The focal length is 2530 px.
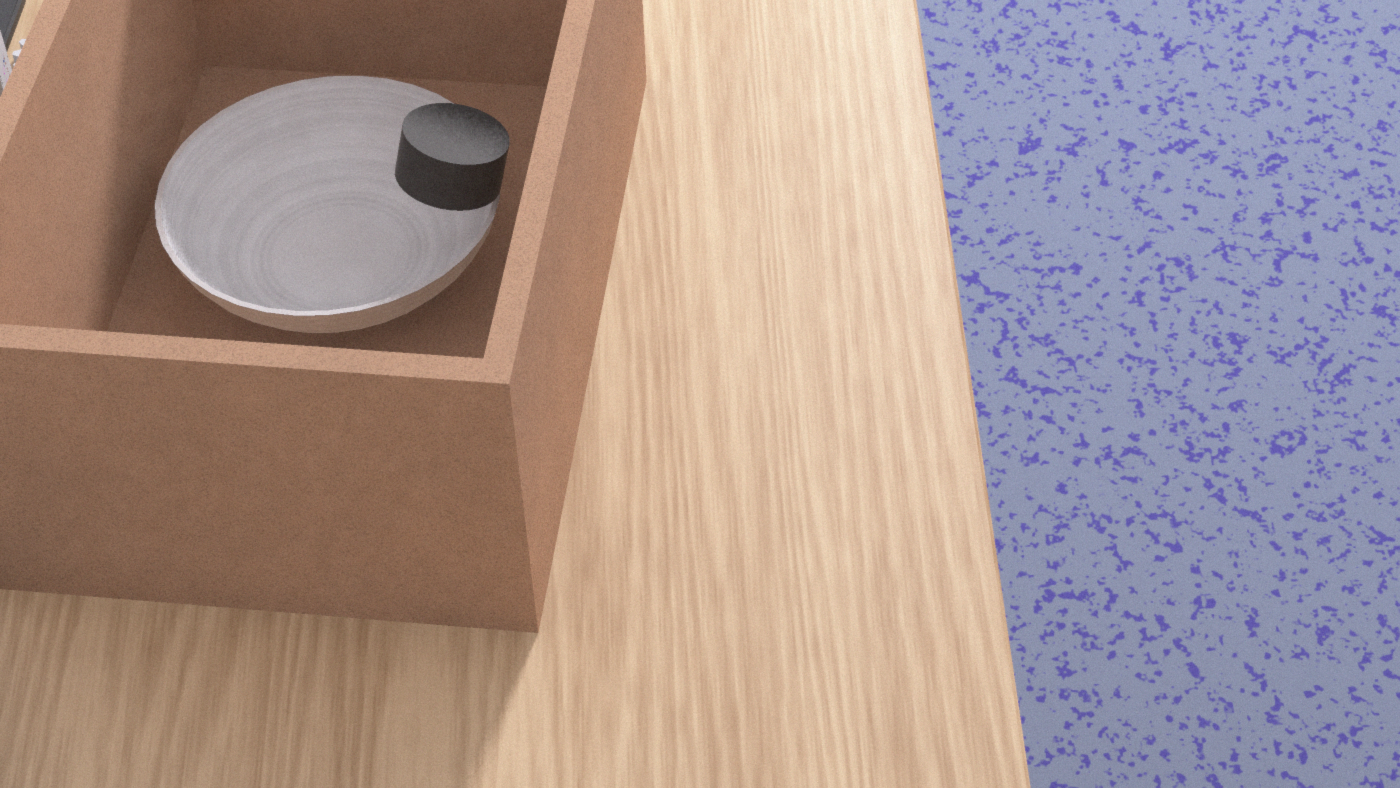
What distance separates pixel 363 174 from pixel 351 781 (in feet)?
1.22

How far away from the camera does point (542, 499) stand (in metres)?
1.14

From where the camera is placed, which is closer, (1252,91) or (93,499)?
(93,499)

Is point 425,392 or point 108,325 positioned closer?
point 425,392

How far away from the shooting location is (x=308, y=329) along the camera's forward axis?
1.24 m

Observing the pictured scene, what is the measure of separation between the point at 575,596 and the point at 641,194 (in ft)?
0.88

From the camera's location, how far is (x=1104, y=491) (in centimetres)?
209.9

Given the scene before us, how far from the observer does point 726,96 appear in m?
1.40

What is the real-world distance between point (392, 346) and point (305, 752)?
0.24 metres

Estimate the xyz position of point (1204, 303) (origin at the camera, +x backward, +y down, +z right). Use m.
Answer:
(-2.239, -0.080, 0.446)

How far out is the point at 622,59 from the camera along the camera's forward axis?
1.30 m

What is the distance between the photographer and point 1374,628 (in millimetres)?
2000

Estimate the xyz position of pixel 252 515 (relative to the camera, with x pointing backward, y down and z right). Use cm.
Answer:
(-111.5, 5.3, -19.7)

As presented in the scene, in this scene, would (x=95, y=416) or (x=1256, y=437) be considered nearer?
(x=95, y=416)

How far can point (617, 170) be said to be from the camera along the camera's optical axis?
1312mm

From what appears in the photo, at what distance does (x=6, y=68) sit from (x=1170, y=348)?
1159 millimetres

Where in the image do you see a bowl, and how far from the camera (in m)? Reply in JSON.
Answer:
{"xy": [311, 209], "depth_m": 1.333}

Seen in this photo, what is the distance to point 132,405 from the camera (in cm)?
106.7
